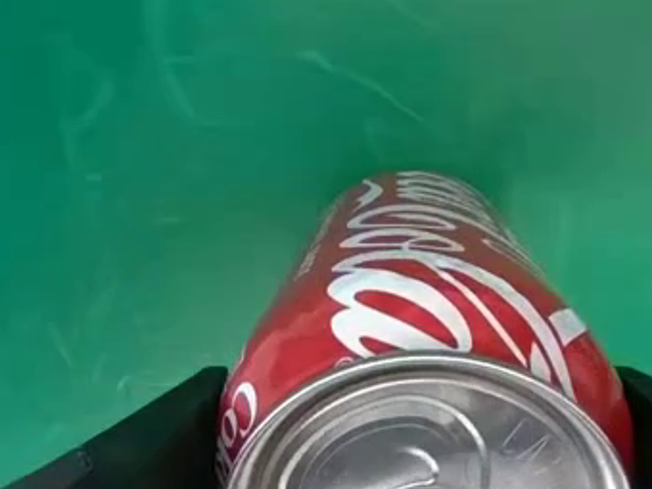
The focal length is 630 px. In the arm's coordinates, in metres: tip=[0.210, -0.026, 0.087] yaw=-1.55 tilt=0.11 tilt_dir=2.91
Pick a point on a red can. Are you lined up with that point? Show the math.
Red can: pixel (424, 432)
Spot straight below the gripper: (436, 406)
Gap right in the image ~ -0.004 m
Gap up in the image ~ 0.014 m (measured parallel to the ground, though from here the point appears below the landing spot)
Image right, in the arm's axes = (cos(yaw), sin(yaw)) = (cos(-1.55), sin(-1.55)) = (0.021, -1.000)
Image up, in the arm's axes = (-sin(yaw), cos(yaw)) = (1.000, 0.021)
Move = gap right * image right + gap up * image up = -0.004 * (0.021, -1.000) + 0.014 * (1.000, 0.021) = (0.014, 0.004) m
New position = tip + move = (0.210, -0.026) + (0.014, 0.004) = (0.224, -0.022) m
Length of the move = sqrt(0.014**2 + 0.004**2) = 0.015 m
Lined up (within 0.02 m)? 0.015 < 0.02, so yes
